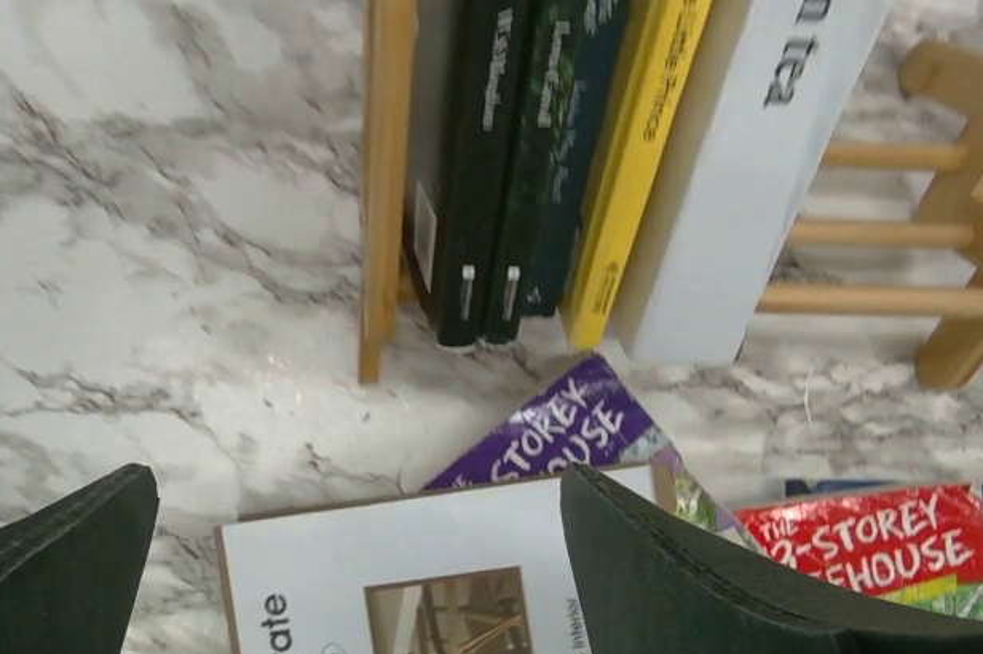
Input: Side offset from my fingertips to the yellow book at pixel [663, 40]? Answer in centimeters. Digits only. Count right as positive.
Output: +8.7
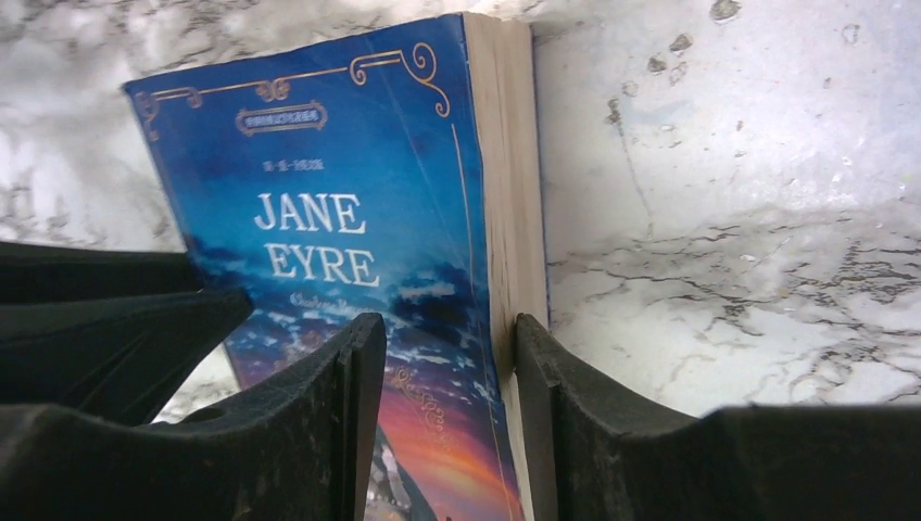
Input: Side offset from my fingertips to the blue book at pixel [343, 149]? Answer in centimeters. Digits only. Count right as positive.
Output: -2.9
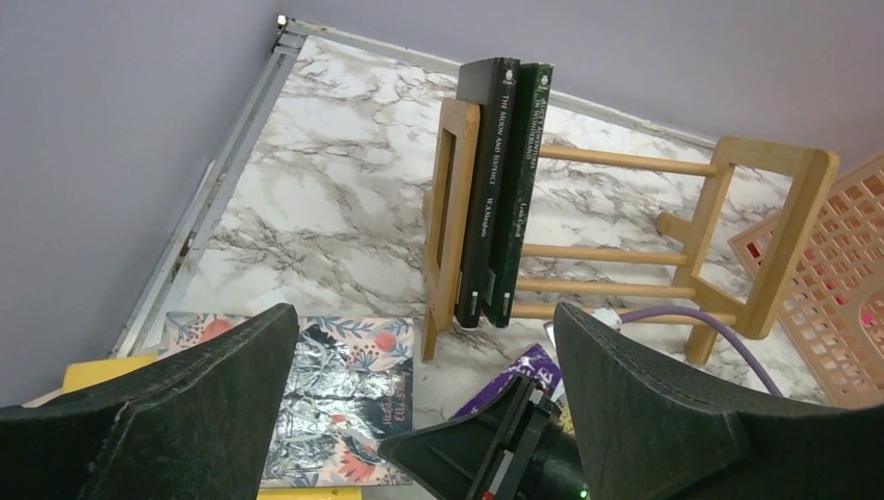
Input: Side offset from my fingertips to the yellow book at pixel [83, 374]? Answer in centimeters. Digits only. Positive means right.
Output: -28.0
